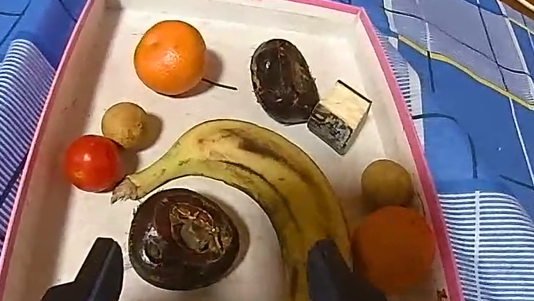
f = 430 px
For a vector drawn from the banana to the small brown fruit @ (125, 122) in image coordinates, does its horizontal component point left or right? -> Left
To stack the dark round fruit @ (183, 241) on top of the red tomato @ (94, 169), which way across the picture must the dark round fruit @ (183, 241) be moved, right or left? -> Left
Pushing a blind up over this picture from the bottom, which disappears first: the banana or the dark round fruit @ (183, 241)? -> The dark round fruit
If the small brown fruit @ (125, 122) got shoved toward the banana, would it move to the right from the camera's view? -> Yes
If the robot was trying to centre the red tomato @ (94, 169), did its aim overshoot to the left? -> No
